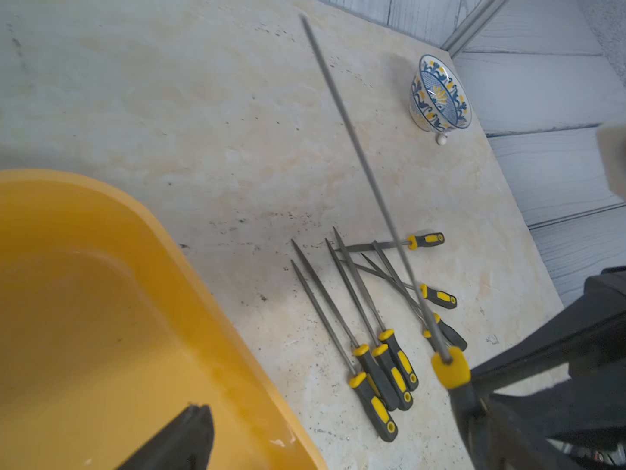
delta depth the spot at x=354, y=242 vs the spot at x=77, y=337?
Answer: About 0.145 m
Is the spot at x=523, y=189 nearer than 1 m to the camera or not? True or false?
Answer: True
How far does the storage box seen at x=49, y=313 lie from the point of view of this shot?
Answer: About 0.177 m
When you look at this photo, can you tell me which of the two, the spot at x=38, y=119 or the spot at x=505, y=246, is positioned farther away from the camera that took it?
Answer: The spot at x=505, y=246
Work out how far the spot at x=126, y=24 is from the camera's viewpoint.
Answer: About 0.277 m
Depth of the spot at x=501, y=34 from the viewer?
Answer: About 0.601 m
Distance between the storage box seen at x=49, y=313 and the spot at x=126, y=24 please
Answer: About 0.239 m
